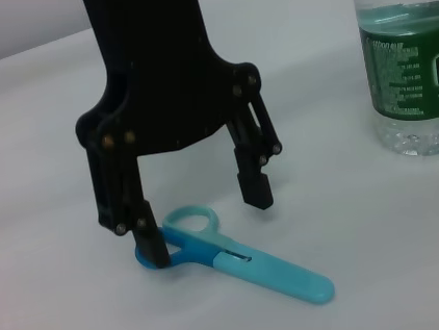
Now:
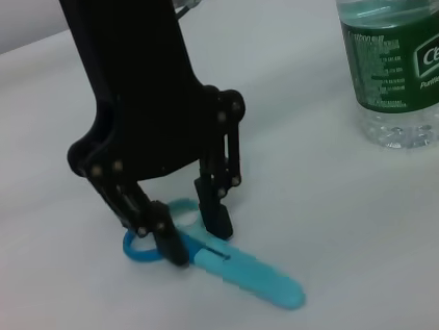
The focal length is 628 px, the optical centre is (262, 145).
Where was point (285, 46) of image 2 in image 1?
[300, 51]
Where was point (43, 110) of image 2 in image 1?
[58, 111]
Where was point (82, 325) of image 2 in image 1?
[95, 326]
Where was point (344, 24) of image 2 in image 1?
[363, 30]
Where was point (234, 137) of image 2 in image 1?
moved
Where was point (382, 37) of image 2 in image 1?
[401, 45]
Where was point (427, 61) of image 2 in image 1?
out of view
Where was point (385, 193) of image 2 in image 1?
[401, 200]
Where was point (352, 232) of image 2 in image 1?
[367, 240]
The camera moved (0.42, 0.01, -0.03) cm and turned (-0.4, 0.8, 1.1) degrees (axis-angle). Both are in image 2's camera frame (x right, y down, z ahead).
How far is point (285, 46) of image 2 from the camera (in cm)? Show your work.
In image 1: (300, 51)
Lens distortion: small
With the camera's turn undone = (300, 51) rotated by (0.4, -0.8, -1.1) degrees = (289, 46)
Parallax in x = 289 - 285 = 4 px, too small to triangulate
Estimated depth: about 53.8 cm
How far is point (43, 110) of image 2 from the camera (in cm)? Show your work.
In image 1: (58, 111)
Lens distortion: small
With the camera's turn undone = (58, 111) rotated by (0.4, -0.8, -1.1) degrees = (48, 110)
Parallax in x = 48 - 43 = 5 px, too small to triangulate
Estimated depth: about 55.6 cm
